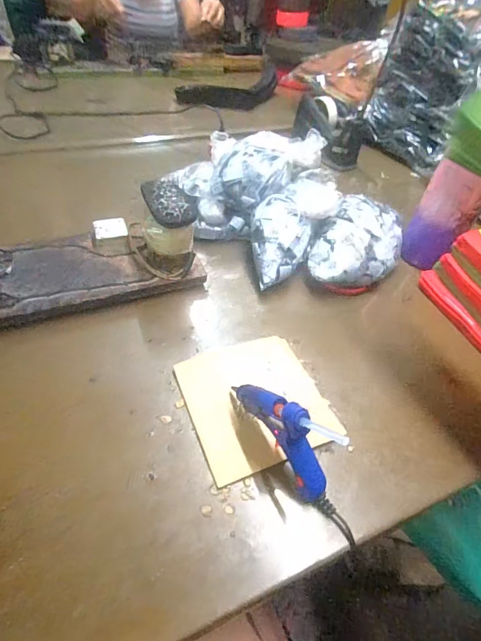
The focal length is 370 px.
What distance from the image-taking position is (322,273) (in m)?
0.571

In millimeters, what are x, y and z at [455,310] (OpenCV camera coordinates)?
(334, -15, 581)

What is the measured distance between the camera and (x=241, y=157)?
2.000ft

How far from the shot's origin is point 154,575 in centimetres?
33.3

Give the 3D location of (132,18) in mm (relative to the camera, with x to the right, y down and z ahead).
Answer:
(-433, -1209, 1496)

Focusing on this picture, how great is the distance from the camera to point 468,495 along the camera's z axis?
0.741 m

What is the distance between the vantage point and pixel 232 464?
0.398 m

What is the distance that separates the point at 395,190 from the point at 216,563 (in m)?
0.970

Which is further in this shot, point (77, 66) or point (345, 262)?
point (77, 66)

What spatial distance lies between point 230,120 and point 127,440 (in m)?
0.878

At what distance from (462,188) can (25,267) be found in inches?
26.00

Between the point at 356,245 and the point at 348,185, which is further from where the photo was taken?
the point at 348,185

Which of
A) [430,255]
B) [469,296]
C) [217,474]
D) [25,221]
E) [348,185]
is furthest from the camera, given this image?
[25,221]

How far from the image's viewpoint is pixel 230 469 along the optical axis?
0.395 metres

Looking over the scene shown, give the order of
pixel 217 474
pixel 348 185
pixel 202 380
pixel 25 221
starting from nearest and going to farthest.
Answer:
pixel 217 474
pixel 202 380
pixel 348 185
pixel 25 221

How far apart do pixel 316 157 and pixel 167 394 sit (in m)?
0.465

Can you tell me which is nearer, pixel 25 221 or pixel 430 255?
pixel 430 255

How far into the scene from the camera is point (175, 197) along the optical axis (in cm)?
51.0

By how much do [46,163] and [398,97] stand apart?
0.964 m

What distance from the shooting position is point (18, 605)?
1.021 ft

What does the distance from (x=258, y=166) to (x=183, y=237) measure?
0.675 ft

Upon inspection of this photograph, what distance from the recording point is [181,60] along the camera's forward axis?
4.318ft

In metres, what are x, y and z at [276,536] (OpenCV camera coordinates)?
(0.035, 0.209, 0.363)
